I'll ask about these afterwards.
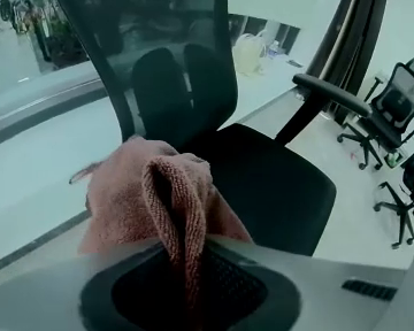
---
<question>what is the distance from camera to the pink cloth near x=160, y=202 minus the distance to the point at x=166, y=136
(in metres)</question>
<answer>about -0.374 meters</answer>
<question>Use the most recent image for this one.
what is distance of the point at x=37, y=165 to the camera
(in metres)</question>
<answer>about 0.431 meters</answer>
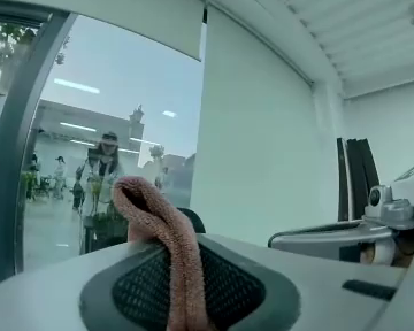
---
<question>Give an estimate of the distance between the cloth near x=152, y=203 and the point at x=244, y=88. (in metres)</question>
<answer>about 1.285 meters</answer>
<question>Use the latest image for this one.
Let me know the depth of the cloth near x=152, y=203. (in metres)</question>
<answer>about 0.093 meters</answer>
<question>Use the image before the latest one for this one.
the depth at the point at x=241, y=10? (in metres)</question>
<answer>about 0.688 meters</answer>
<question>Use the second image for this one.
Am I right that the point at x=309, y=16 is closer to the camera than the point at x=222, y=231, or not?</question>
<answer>no</answer>
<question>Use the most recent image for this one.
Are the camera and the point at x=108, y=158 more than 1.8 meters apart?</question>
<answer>no</answer>
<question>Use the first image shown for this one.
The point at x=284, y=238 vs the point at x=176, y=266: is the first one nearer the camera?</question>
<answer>no</answer>
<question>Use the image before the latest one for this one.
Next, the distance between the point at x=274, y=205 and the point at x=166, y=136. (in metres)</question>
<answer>about 0.354 meters</answer>
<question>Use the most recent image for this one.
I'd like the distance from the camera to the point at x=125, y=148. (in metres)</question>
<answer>about 0.800 meters</answer>
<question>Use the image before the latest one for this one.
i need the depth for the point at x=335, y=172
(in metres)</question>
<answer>about 1.367 meters</answer>
